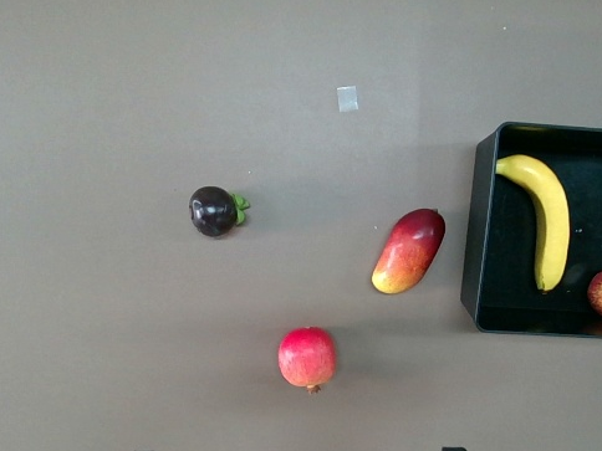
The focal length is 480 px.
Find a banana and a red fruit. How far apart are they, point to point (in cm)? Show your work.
Banana: at (523, 170), depth ≈ 59.4 cm
Red fruit: at (307, 354), depth ≈ 60.5 cm
Gap in the image plane ≈ 35.1 cm
Depth gap = 60.5 − 59.4 = 1.1 cm
Total distance = √(gap in the image plane² + depth gap²) = √(35.1² + 1.1²) = 35.1 cm
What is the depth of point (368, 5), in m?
0.593
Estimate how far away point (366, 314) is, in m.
0.662
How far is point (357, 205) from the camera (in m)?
0.635
